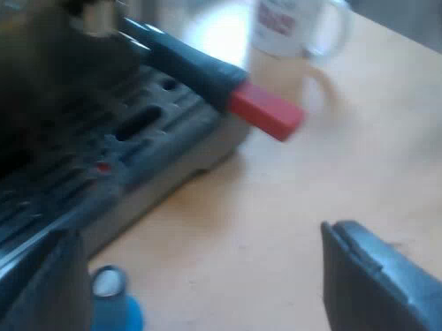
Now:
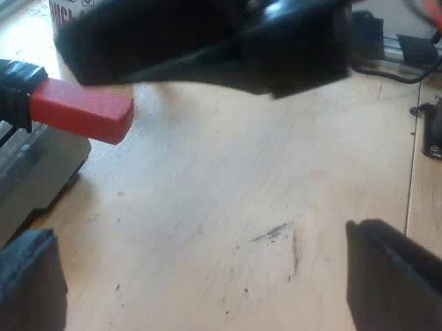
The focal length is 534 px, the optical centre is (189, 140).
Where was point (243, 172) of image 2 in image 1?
[375, 188]
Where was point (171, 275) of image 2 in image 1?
[289, 252]
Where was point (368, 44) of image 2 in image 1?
out of view
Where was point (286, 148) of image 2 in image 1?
[423, 179]
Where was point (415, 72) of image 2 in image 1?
out of view
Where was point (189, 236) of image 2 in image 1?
[312, 227]
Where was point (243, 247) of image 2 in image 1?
hidden
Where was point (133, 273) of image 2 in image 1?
[260, 240]
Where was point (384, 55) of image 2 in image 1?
out of view
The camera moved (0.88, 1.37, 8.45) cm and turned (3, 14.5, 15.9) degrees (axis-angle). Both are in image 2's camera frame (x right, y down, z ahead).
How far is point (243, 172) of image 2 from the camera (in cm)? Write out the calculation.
Match in image 1: (375, 188)
Lens distortion: small
Without the rotation = (375, 188) rotated by (-3, -14.5, -15.9) degrees = (244, 181)
Parallax in y = 181 − 172 = 9 px, too small to triangulate
Depth ≈ 44.3 cm
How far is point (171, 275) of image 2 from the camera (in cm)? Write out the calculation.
Match in image 1: (289, 252)
Lens distortion: small
Without the rotation = (289, 252) rotated by (-3, -14.5, -15.9) degrees = (185, 266)
Parallax in x = 185 − 171 = 14 px
Pixels from centre = 185 − 189 = -4 px
Depth = (focal length × move right − pixels from centre × move ahead) ÷ parallax = (534 × 0.88 − (-4) × 8.45) ÷ 14 = (469.92 − (-33.8)) ÷ 14 = 503.72 ÷ 14 = 36.0 cm
